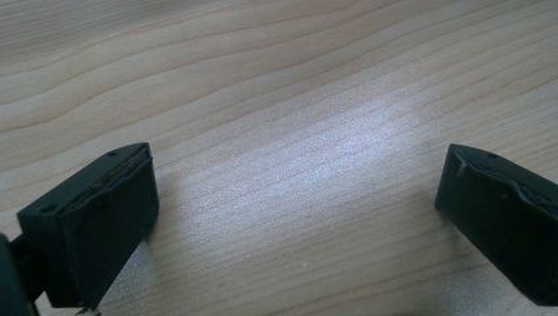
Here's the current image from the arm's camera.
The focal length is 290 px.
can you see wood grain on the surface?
yes, you can
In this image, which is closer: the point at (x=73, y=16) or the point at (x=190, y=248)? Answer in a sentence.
The point at (x=190, y=248) is the nearer one.
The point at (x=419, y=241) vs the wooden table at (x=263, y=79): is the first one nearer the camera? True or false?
True.
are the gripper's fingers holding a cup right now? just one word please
no
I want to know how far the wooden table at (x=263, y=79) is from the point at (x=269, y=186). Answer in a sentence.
It comes to 4.6 centimetres.
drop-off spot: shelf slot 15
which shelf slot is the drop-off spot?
it's shelf slot 15.
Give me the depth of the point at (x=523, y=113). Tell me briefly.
Roughly 11.7 centimetres from the viewpoint.
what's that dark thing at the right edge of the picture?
a gripper finger
